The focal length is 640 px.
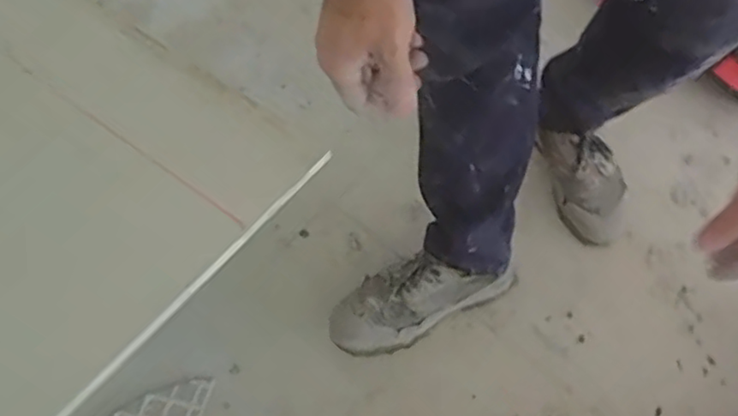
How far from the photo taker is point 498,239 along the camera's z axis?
2.490 ft

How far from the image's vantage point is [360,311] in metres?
0.777

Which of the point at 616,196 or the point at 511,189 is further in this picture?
the point at 616,196

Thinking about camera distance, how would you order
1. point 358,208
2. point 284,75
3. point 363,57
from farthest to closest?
point 284,75, point 358,208, point 363,57

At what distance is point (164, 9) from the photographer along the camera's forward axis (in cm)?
113.8

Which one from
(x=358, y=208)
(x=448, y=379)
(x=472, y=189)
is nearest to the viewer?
(x=472, y=189)

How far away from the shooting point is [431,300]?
2.518ft

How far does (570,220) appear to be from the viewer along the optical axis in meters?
0.854

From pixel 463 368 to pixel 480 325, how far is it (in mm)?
62

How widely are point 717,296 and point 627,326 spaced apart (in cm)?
13.0

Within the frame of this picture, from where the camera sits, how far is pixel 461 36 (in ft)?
1.807

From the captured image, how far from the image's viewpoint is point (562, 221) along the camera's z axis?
0.865m

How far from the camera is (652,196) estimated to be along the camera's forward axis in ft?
2.875

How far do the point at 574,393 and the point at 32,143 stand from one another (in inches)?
25.45

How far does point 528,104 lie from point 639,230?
0.327 metres

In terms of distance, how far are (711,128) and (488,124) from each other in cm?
56.0

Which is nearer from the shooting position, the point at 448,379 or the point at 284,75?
the point at 448,379

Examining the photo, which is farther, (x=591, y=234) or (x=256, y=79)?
(x=256, y=79)

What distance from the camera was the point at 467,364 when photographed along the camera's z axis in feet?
2.625

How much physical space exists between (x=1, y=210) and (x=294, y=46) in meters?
0.556

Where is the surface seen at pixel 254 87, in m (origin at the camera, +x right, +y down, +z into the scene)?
(-0.176, -0.187, 1.049)

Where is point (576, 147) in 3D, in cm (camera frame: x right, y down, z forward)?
(28.3, -8.3, 85.0)

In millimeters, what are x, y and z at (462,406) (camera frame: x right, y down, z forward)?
(116, 245, 774)
